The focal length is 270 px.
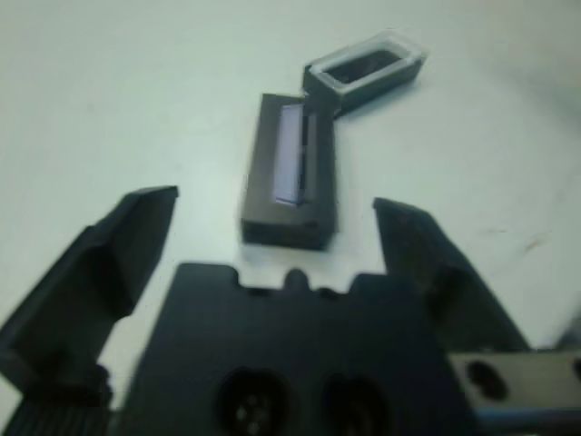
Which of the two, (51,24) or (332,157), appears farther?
(51,24)

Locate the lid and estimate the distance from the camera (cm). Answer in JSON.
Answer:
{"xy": [291, 173], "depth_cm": 15.7}

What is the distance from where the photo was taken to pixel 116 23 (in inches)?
11.12

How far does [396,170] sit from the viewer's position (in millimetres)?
189

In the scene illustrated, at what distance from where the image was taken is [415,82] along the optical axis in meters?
0.243

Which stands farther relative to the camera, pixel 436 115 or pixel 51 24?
pixel 51 24

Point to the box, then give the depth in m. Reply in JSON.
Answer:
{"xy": [365, 70], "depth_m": 0.222}

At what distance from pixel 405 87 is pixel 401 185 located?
115mm

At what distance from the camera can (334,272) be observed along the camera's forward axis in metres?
0.149

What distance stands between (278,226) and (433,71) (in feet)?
0.770

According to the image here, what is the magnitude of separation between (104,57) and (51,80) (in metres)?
0.051

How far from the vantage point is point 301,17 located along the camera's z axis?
297mm

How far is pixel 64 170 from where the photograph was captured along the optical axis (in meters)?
0.177

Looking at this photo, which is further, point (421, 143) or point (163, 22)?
point (163, 22)

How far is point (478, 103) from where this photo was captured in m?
0.230

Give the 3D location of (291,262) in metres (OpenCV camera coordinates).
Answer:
(0.010, 0.024, 0.151)

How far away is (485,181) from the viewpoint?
187 millimetres

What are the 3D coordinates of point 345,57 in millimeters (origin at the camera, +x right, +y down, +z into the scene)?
(59, -135, 224)

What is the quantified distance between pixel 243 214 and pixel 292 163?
1.78 inches
